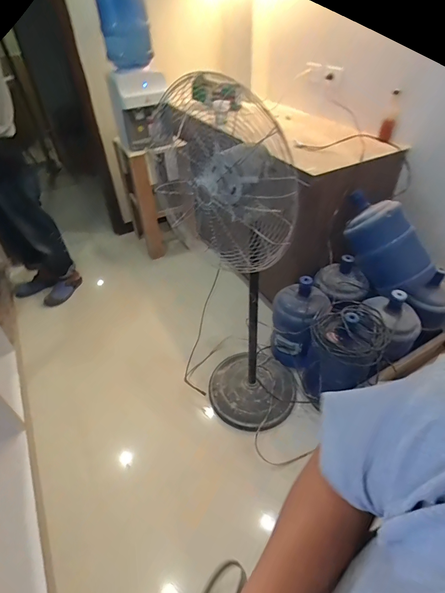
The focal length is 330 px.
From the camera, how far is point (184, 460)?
125.2cm

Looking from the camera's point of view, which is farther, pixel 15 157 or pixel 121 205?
pixel 121 205

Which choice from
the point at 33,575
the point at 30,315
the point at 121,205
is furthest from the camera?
the point at 121,205

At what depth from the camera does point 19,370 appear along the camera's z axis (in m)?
1.60

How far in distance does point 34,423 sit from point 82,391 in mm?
210

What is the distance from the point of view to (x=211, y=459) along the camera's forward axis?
1.26 meters

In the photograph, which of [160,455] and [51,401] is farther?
[51,401]

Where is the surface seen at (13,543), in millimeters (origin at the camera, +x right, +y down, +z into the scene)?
(-681, 805, 1086)

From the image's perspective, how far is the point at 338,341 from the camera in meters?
1.27

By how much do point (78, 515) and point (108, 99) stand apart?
218.1cm

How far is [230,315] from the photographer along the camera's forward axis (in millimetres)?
1634

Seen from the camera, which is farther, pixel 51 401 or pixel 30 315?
pixel 30 315

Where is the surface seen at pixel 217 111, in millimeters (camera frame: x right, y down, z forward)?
(-31, -1096, 1977)

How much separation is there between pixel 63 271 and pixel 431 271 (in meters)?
2.00

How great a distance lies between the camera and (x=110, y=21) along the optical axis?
1.77 metres

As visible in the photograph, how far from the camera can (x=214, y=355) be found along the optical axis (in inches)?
67.28

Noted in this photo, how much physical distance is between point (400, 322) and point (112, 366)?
1.26 meters

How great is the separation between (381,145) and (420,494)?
1.71 m

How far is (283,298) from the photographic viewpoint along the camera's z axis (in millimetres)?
1501

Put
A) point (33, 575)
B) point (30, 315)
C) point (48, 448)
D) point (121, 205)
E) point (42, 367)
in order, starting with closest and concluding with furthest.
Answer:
point (33, 575) < point (48, 448) < point (42, 367) < point (30, 315) < point (121, 205)

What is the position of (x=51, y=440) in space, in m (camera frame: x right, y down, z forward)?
(-0.659, 0.555, 1.286)

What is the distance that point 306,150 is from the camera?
1.51 metres

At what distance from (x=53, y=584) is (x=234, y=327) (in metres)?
1.14
